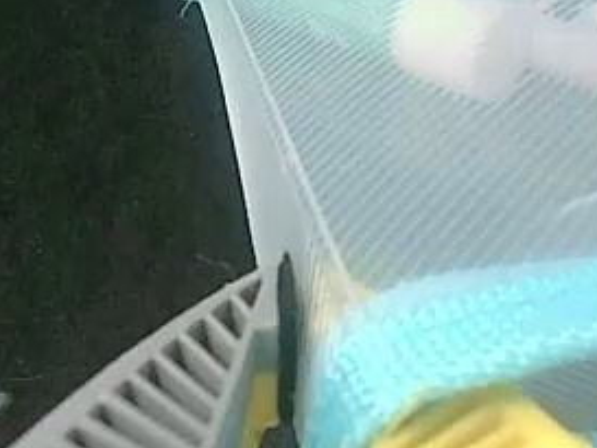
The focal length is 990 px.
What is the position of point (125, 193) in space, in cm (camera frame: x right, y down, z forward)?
(-4.9, -0.9, 29.2)

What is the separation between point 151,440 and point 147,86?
0.685 ft

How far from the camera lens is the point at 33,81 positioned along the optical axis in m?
0.30

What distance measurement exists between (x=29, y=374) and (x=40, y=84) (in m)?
0.08

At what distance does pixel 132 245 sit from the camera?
0.29 m

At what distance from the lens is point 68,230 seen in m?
0.29

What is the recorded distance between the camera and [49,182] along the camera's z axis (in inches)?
11.62

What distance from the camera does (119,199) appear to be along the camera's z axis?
29.2 centimetres

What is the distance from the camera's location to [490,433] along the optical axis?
96 millimetres

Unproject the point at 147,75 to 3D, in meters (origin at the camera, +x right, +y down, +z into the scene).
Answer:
(-0.045, -0.044, 0.299)

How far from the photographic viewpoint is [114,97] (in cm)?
29.8

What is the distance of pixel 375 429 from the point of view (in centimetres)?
9.7

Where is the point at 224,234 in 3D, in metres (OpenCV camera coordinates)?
(-0.021, 0.003, 0.287)

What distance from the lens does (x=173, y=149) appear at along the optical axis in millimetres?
293
